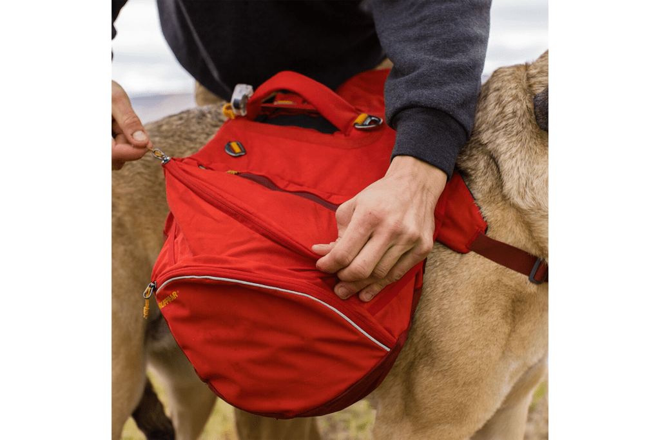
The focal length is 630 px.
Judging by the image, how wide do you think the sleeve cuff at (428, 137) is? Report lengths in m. approx. 0.073 metres
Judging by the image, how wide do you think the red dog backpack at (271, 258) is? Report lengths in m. approx. 0.293 metres
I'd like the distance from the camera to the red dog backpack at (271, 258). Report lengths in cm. approx. 59.6 centimetres
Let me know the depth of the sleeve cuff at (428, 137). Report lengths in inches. approx. 24.8 inches
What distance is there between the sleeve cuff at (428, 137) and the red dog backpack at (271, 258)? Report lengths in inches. approx. 7.8 inches
